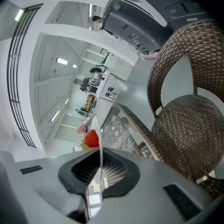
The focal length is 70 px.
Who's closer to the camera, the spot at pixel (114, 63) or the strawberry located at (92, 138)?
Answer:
strawberry located at (92, 138)
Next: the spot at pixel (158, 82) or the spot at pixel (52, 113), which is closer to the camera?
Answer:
spot at pixel (158, 82)
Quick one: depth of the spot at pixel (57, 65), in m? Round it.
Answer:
2.0
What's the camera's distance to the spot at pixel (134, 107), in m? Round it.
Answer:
1.1
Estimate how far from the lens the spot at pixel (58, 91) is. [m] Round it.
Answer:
3.0
